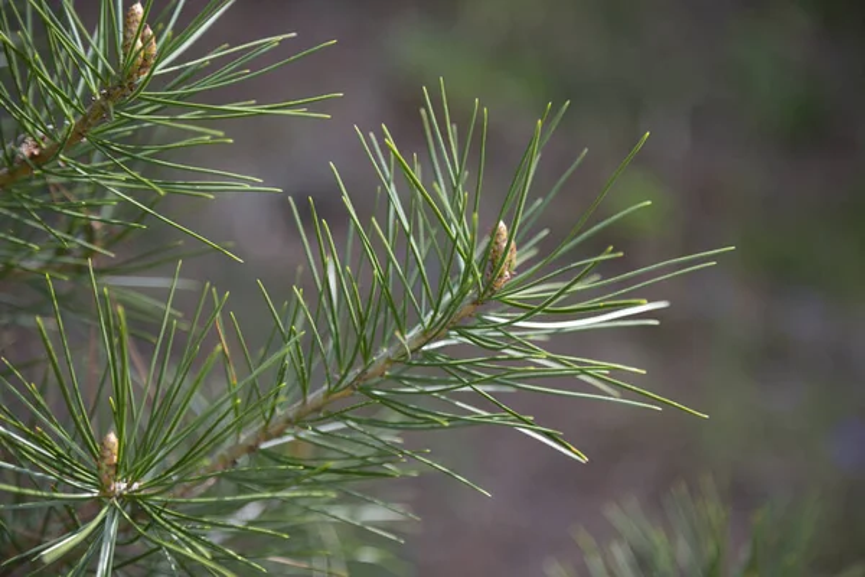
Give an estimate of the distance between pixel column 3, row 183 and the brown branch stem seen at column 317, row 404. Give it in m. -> ~0.110 meters.
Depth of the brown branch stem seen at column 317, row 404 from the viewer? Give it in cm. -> ~39.8 centimeters.
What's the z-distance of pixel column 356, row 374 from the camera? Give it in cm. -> ~40.4 centimeters.
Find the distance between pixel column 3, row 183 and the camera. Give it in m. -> ~0.395 meters.
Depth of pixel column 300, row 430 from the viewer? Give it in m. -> ~0.410 meters.
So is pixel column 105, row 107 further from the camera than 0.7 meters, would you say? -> No.
